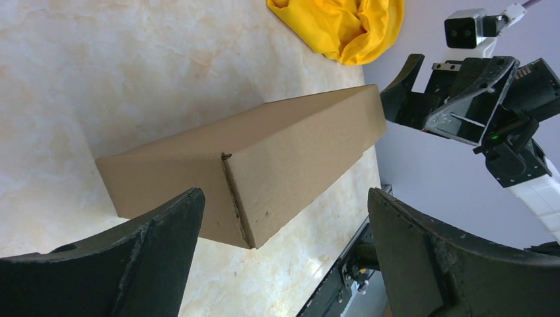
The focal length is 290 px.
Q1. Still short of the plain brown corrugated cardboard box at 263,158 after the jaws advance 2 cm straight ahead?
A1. yes

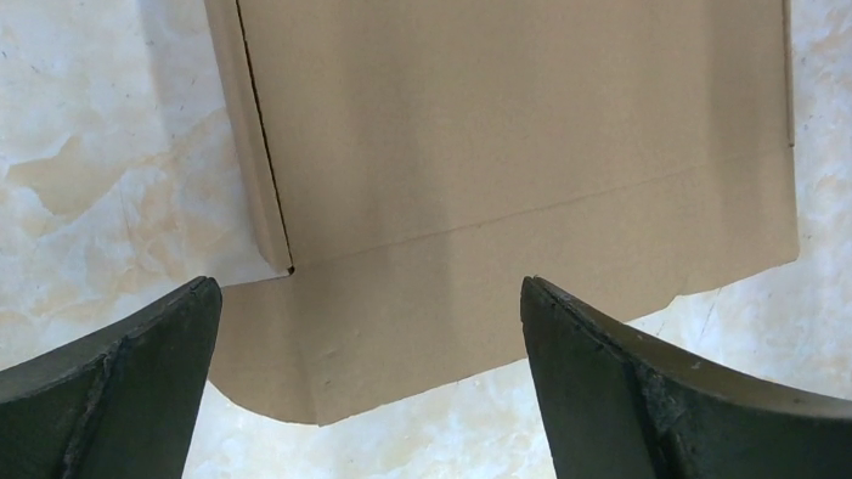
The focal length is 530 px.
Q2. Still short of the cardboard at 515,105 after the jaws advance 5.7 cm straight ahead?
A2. yes

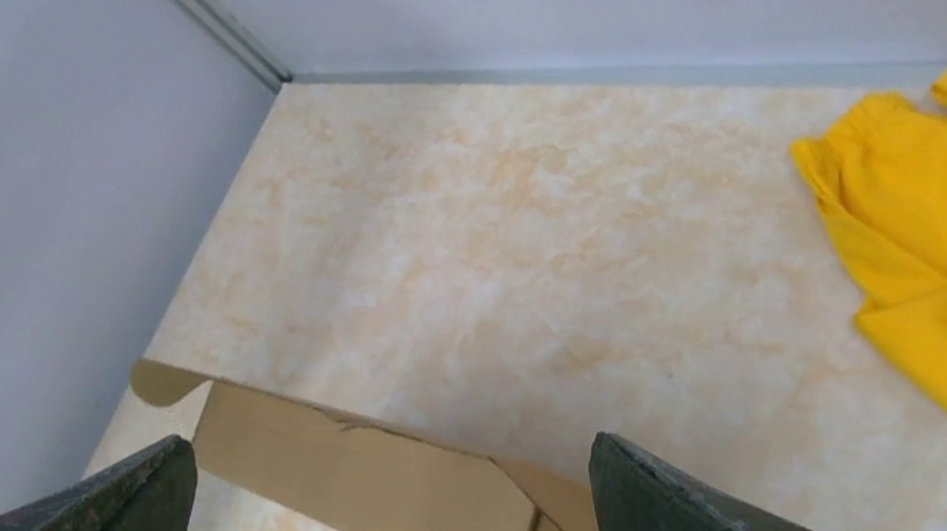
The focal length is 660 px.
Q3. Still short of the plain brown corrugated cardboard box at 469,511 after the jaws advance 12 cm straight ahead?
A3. no

